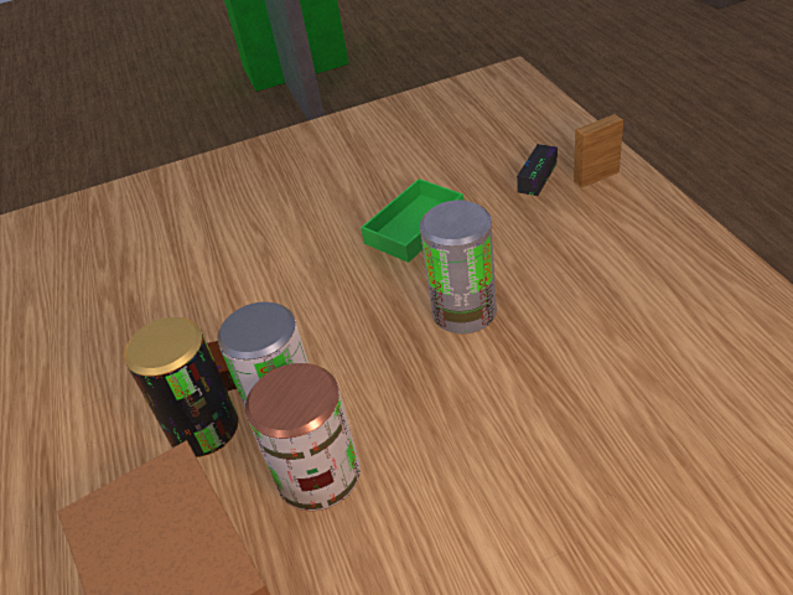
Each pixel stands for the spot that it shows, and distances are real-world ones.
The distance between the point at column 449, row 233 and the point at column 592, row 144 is 28.4 cm.
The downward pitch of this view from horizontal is 43°.
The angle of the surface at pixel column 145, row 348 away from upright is 90°.
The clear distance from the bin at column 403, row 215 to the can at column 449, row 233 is 7.1 cm.
